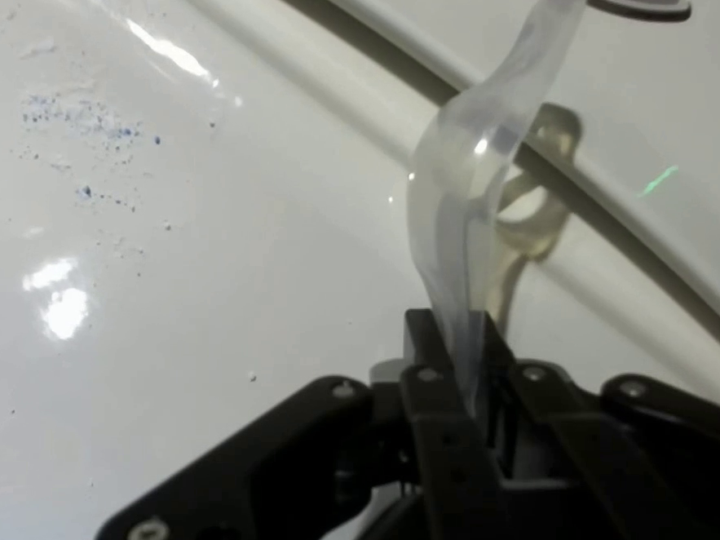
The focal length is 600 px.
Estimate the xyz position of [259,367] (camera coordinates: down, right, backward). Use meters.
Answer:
(0.032, -0.033, -0.195)

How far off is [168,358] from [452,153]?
0.114m

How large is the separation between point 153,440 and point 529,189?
155mm

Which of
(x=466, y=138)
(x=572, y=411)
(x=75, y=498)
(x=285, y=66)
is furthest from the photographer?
(x=75, y=498)

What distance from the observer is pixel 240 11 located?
0.666 ft

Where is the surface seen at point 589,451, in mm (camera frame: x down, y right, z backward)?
(29, 36, -96)

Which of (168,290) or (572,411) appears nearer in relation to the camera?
(572,411)

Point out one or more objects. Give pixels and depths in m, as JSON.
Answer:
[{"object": "hand broom", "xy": [461, 215], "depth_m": 0.158}, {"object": "white substance", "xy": [79, 117], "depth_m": 0.186}]

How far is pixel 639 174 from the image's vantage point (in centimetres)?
19.2

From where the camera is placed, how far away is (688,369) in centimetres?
19.2

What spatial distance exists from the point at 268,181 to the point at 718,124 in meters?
0.152

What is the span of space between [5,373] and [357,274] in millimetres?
131

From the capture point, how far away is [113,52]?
182 mm

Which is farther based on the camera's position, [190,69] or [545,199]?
[545,199]

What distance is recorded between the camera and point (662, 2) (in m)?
0.212

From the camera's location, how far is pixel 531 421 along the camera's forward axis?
0.113m

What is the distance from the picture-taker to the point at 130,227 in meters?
0.191

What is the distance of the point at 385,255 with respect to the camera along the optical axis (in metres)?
0.184
